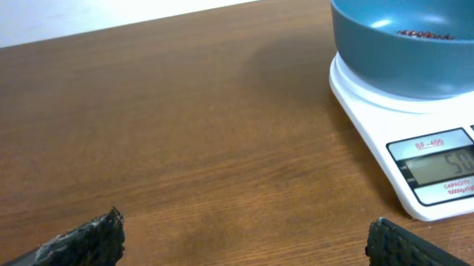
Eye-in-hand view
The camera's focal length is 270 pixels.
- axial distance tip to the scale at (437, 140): 12 centimeters
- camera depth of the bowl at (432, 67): 18 centimeters
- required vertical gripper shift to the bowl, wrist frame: 4 centimeters up
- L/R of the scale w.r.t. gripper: right
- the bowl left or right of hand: right
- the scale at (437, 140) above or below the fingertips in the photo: above
